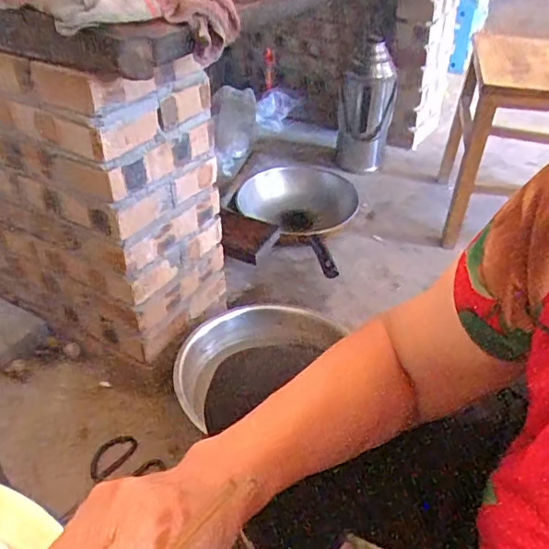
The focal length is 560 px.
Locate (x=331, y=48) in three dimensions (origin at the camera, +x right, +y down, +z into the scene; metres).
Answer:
(0.224, -0.892, 2.194)

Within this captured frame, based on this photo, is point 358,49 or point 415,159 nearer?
point 358,49

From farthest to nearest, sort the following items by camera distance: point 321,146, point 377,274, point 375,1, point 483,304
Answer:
1. point 321,146
2. point 375,1
3. point 377,274
4. point 483,304

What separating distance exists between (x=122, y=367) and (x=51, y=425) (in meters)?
0.16

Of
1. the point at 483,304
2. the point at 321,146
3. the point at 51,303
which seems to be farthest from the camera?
the point at 321,146

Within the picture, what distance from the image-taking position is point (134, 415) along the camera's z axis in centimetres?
98.4

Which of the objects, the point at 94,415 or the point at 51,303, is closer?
the point at 94,415

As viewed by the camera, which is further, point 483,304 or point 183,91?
point 183,91

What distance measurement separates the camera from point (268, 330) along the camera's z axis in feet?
3.56

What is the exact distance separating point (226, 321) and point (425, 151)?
3.905 feet

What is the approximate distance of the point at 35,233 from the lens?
3.270ft

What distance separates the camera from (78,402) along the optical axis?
39.75 inches

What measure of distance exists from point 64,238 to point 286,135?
4.489ft

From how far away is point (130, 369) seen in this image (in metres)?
1.04

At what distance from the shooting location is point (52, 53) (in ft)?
2.19

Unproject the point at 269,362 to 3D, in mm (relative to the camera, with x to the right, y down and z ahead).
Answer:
(-10, 173, 1096)

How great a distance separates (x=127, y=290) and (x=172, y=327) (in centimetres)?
15.2

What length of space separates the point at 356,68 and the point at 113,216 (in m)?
1.06

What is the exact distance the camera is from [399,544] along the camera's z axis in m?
0.45

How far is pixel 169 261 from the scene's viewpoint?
3.128ft

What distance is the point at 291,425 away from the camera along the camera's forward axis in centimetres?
36.7

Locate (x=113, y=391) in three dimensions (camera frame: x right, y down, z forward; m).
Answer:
(-0.300, 0.219, 1.039)

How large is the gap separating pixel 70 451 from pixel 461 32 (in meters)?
2.06
